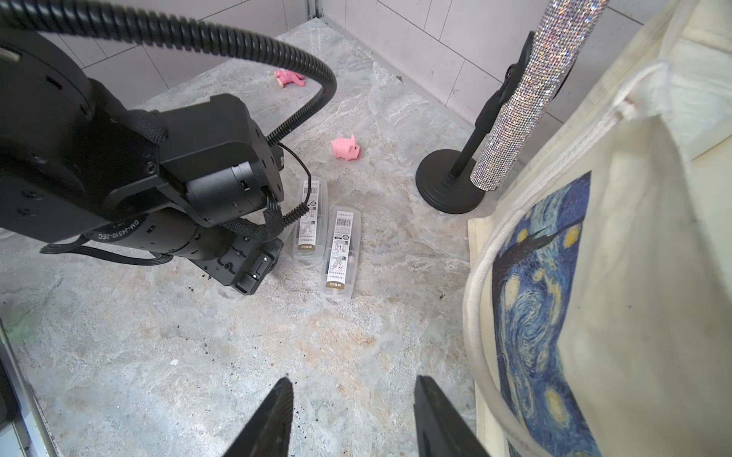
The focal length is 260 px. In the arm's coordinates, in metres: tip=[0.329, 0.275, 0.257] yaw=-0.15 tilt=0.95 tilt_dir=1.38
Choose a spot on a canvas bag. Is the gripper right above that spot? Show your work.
Canvas bag: pixel (598, 335)
Spot straight below the gripper: (344, 387)
Offset right in the picture ≈ 0.131 m
Offset up in the picture ≈ 0.025 m
Picture right, in the arm's axes = (cos(yaw), sin(yaw)) = (cos(-0.15), sin(-0.15)) = (0.989, -0.149)
Picture up, in the arm's axes = (-sin(yaw), cos(yaw)) = (0.149, 0.989)
Move = offset right · picture right + offset up · picture up = 0.131 · (0.989, -0.149) + 0.025 · (0.149, 0.989) = (0.133, 0.005) m
New position = tip + move = (0.329, 0.275) + (0.133, 0.005) = (0.462, 0.280) m
Length of the move = √(0.133² + 0.005²) = 0.133 m
Lined up (within 0.02 m)? 0.133 ≥ 0.02, so no
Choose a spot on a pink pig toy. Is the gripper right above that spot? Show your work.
Pink pig toy: pixel (347, 149)
Spot straight below the gripper: (344, 387)
Offset right in the picture ≈ -0.007 m
Offset up in the picture ≈ 0.332 m
Picture right, in the arm's axes = (cos(yaw), sin(yaw)) = (cos(-0.15), sin(-0.15)) = (0.989, -0.149)
Picture up, in the arm's axes = (-sin(yaw), cos(yaw)) = (0.149, 0.989)
Move = offset right · picture right + offset up · picture up = -0.007 · (0.989, -0.149) + 0.332 · (0.149, 0.989) = (0.043, 0.329) m
New position = tip + move = (0.329, 0.275) + (0.043, 0.329) = (0.372, 0.604) m
Length of the move = √(0.043² + 0.329²) = 0.332 m
Lined up (within 0.02 m)? 0.332 ≥ 0.02, so no
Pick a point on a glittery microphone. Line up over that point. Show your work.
Glittery microphone: pixel (570, 18)
Spot straight below the gripper: (344, 387)
Offset right in the picture ≈ 0.160 m
Offset up in the picture ≈ 0.235 m
Picture right, in the arm's axes = (cos(yaw), sin(yaw)) = (cos(-0.15), sin(-0.15)) = (0.989, -0.149)
Picture up, in the arm's axes = (-sin(yaw), cos(yaw)) = (0.149, 0.989)
Move = offset right · picture right + offset up · picture up = 0.160 · (0.989, -0.149) + 0.235 · (0.149, 0.989) = (0.193, 0.209) m
New position = tip + move = (0.329, 0.275) + (0.193, 0.209) = (0.522, 0.484) m
Length of the move = √(0.193² + 0.209²) = 0.284 m
Already lined up (within 0.02 m)? 0.284 ≥ 0.02, so no
